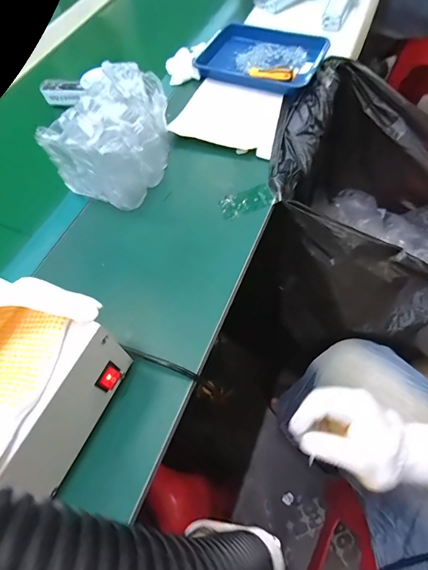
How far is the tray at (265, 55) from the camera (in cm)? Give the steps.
Opposite edges: (202, 50), (317, 69)
True size ≈ 21.4 cm
Size in the image = √((317 − 202)² + (69 − 50)²) = 117 px
Focal length ≈ 340 px
Distance = focal length × true size ÷ size in the image = 340 × 21.4 ÷ 117 = 62.2 cm
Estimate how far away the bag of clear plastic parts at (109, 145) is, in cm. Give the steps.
Opposite edges: (120, 62), (120, 210)
True size ≈ 20.4 cm
Size in the image = 210 − 62 = 148 px
Distance = focal length × true size ÷ size in the image = 340 × 20.4 ÷ 148 = 46.9 cm
